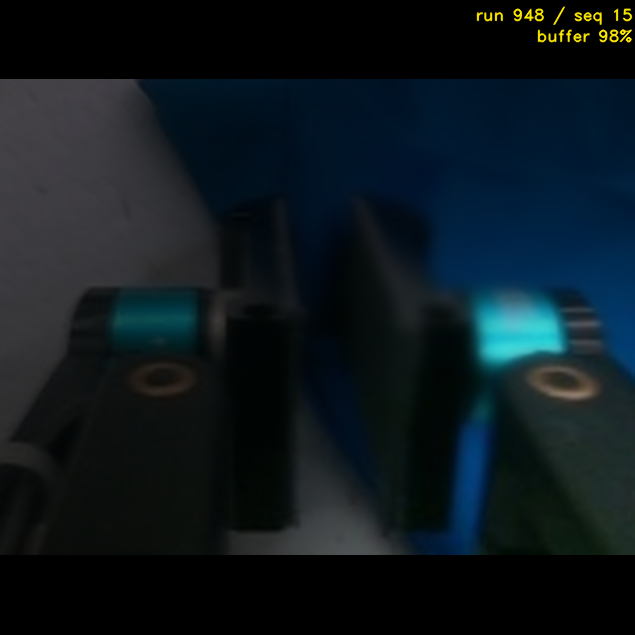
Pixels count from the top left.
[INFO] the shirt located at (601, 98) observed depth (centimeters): 15.6
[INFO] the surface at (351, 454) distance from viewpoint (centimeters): 10.4
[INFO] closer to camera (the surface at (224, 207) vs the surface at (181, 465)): surface at (181, 465)
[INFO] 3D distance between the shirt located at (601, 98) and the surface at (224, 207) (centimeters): 8.8
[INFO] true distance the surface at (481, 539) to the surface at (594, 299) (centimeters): 5.8
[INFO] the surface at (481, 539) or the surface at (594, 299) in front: surface at (481, 539)
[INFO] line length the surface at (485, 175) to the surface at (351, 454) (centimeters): 5.5
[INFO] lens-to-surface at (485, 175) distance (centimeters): 13.0
